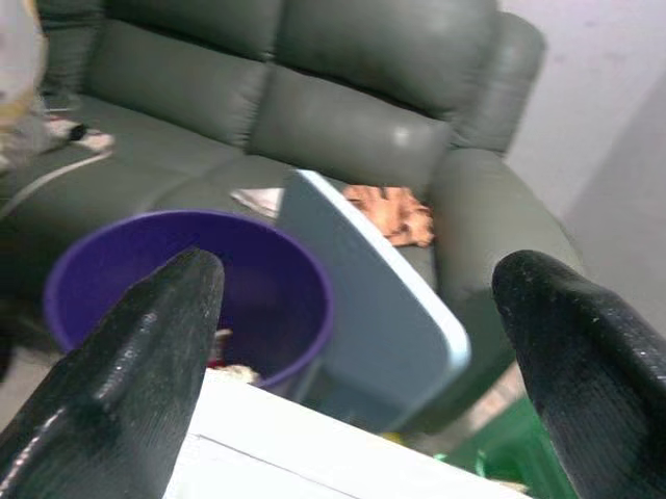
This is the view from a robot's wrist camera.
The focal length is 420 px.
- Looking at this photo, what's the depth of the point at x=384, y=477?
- Approximately 17.9 cm
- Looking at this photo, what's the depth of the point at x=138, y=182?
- Approximately 85.7 cm
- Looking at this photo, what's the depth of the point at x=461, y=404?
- Approximately 88.9 cm
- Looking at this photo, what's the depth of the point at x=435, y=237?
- Approximately 91.8 cm
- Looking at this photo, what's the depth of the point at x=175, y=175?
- Approximately 91.0 cm
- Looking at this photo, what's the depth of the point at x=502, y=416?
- Approximately 67.8 cm
